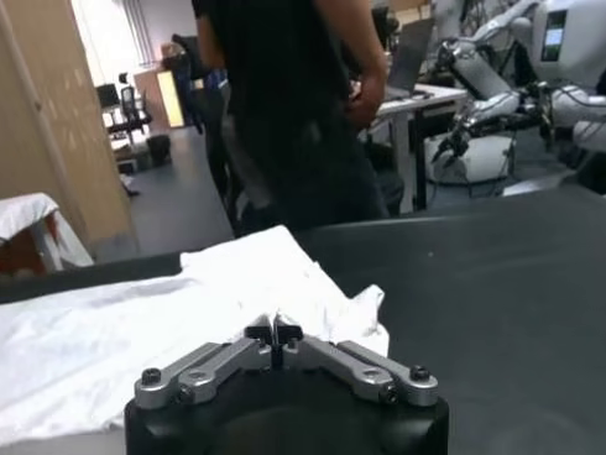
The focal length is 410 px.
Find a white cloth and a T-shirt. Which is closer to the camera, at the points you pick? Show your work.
White cloth: at (17, 371), depth ≈ 42.6 cm
T-shirt: at (287, 76), depth ≈ 96.5 cm
Comparison: 42.6 < 96.5
Answer: white cloth
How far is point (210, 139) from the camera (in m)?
1.636
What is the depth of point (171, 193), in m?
3.930
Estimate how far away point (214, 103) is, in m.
1.605
